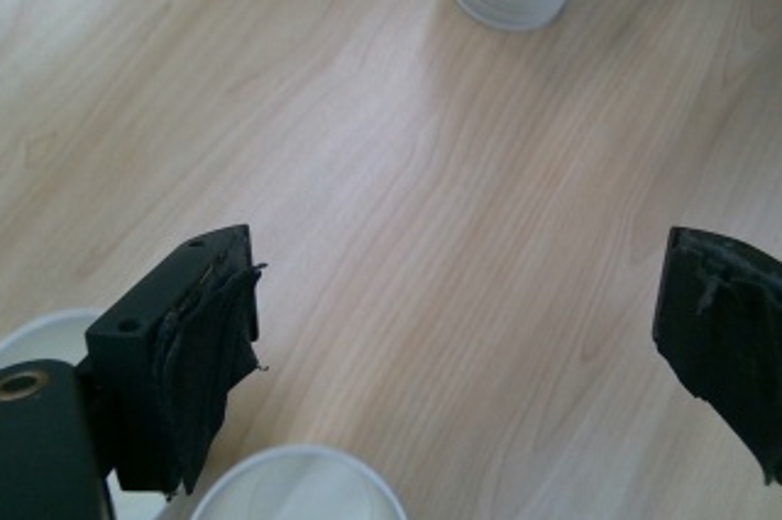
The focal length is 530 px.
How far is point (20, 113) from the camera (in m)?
0.26
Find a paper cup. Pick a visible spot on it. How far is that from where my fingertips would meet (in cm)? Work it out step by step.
Where the fingertips would meet: at (448, 284), depth ≈ 11.4 cm
Paper cup: at (301, 496), depth ≈ 23.2 cm
Ahead = object depth - fingertip depth = 23.2 - 11.4 = 11.8 cm
Right of the fingertips ≈ -5.4 cm
Down from the fingertips ≈ 10.1 cm
Straight-line distance = sqrt(ahead^2 + right^2 + down^2) = sqrt(11.8^2 + (-5.4)^2 + 10.1^2) = 16.4 cm
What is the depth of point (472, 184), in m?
0.28
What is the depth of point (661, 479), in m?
0.25
